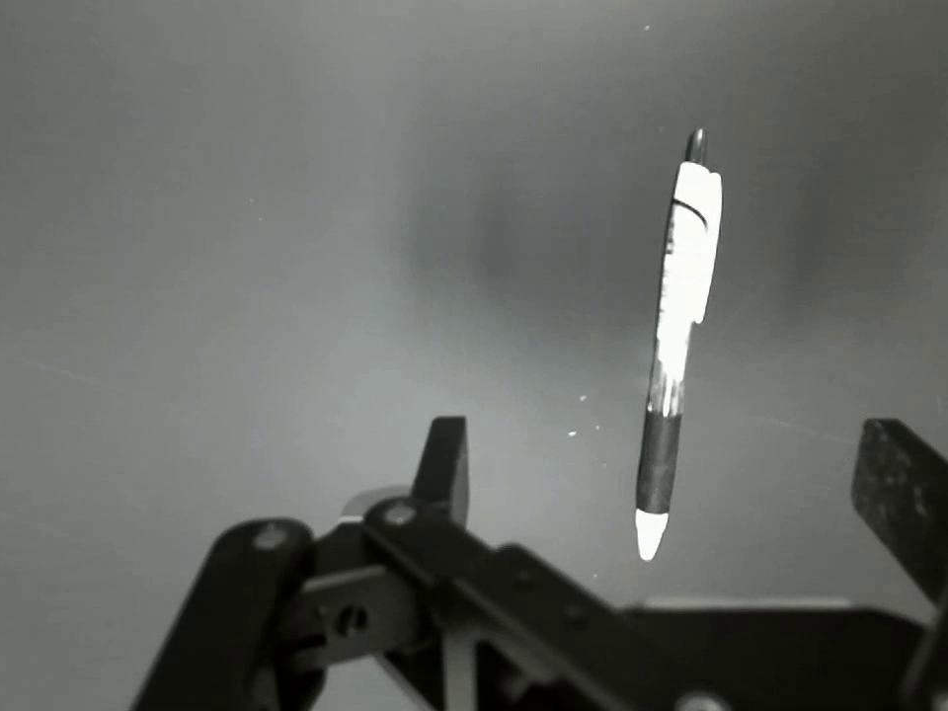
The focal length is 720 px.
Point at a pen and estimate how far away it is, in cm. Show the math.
Position in the image: (691, 235)
Endpoints: (647, 560), (705, 133)
Size in the image = √((705 - 647)² + (560 - 133)²) = 431 px
Actual size ≈ 14.2 cm
Distance = focal length · actual size / size in the image = 720 · 14.2 / 431 = 23.7 cm
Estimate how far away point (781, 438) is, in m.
0.240
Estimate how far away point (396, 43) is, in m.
0.206
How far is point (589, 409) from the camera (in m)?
0.238
